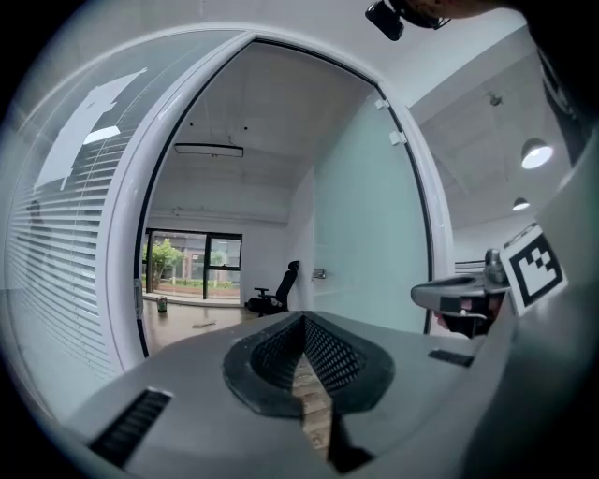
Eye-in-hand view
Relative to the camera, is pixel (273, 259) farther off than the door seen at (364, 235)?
yes
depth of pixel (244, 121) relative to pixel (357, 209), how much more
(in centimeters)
Depth-wise, pixel (244, 121) exceeds pixel (357, 209) by 109 centimeters.
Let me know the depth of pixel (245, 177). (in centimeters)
The range from the camera to pixel (245, 177) is 340 centimeters.
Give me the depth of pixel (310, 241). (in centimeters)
The z-distance from the camera to pixel (310, 241) is 197 centimeters.
